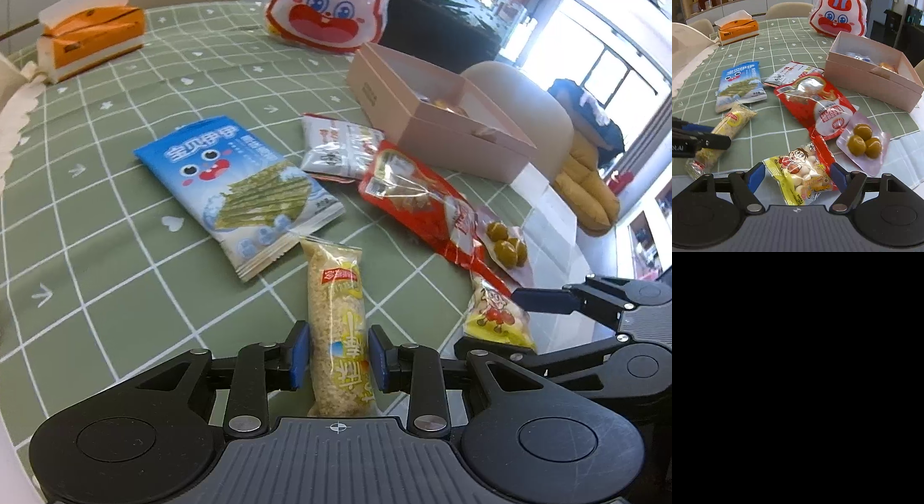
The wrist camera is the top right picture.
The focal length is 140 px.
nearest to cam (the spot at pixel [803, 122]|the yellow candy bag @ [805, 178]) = The yellow candy bag @ [805, 178]
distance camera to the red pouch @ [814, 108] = 0.205 m
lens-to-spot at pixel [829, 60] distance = 0.235 m
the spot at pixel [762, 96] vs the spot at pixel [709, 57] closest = The spot at pixel [762, 96]
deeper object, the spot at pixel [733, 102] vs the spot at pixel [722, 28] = The spot at pixel [722, 28]
